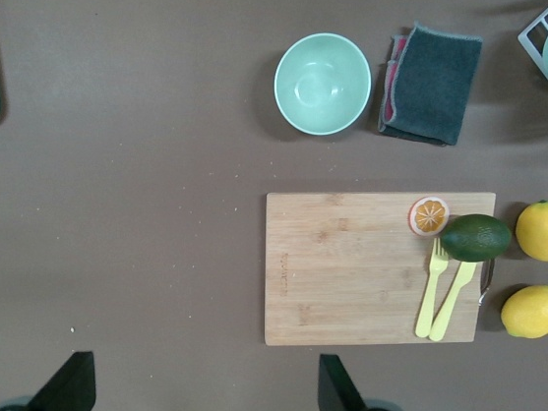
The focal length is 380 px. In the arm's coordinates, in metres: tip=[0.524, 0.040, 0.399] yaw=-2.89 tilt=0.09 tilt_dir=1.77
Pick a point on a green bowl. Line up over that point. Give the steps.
Green bowl: pixel (324, 73)
Going straight down, the gripper lands at: (226, 210)
Offset right in the picture ~ 0.132 m
Offset up in the picture ~ 0.187 m
Picture right, in the arm's axes = (cos(yaw), sin(yaw)) = (cos(-2.89), sin(-2.89)) = (-0.969, -0.249)
Picture up, in the arm's axes = (-sin(yaw), cos(yaw)) = (0.249, -0.969)
Move = offset right * picture right + offset up * picture up = 0.132 * (-0.969, -0.249) + 0.187 * (0.249, -0.969) = (-0.081, -0.214) m
New position = tip + move = (0.524, 0.040) + (-0.081, -0.214) = (0.443, -0.174) m
Length of the move = sqrt((-0.081)**2 + (-0.214)**2) = 0.229 m
Lined up to begin with (within 0.02 m)? 0.229 >= 0.02, so no
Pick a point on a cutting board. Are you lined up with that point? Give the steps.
Cutting board: pixel (347, 260)
Going straight down, the gripper lands at: (226, 210)
Offset right in the picture ~ 0.178 m
Offset up in the picture ~ -0.074 m
Picture right, in the arm's axes = (cos(yaw), sin(yaw)) = (cos(-2.89), sin(-2.89)) = (-0.969, -0.249)
Picture up, in the arm's axes = (-sin(yaw), cos(yaw)) = (0.249, -0.969)
Move = offset right * picture right + offset up * picture up = 0.178 * (-0.969, -0.249) + (-0.074) * (0.249, -0.969) = (-0.191, 0.027) m
New position = tip + move = (0.524, 0.040) + (-0.191, 0.027) = (0.333, 0.067) m
Length of the move = sqrt((-0.191)**2 + 0.027**2) = 0.193 m
Lined up (within 0.02 m)? 0.193 >= 0.02, so no
